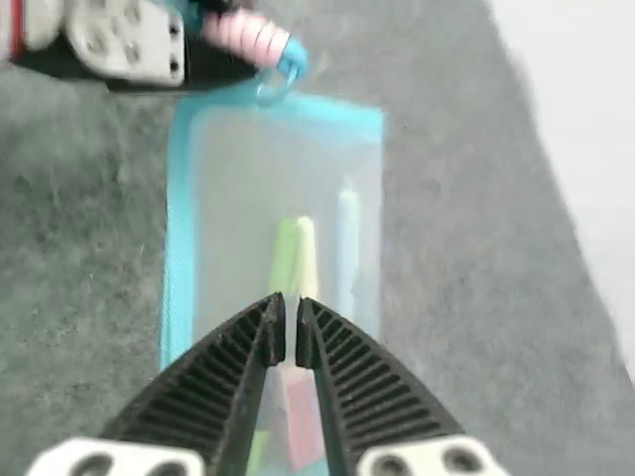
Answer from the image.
<question>Let me know whether the green marker at pixel (x=289, y=253) is farther from the camera than 0.4 m. Return a boolean.</question>
<answer>False</answer>
<question>I'd like the distance from the camera to the pouch at pixel (x=279, y=189).</question>
<answer>0.278 m</answer>
<question>What's the depth of the spot at pixel (x=259, y=201) in this frame?</question>
<answer>0.270 m</answer>
<question>Next: depth of the spot at pixel (x=409, y=23) minus depth of the spot at pixel (x=80, y=413).</question>
<answer>0.173 m</answer>
<question>Find out if the spot at pixel (x=594, y=176) is farther than 0.7 m from the camera
Return a boolean.</question>
<answer>False</answer>
<question>How much distance lies between the pouch at pixel (x=279, y=189) and the green marker at pixel (x=289, y=253), point to point?</question>
<answer>0.041 m</answer>
<question>What depth would a depth sensor at the camera report for the spot at pixel (x=287, y=199)?</question>
<answer>0.280 m</answer>
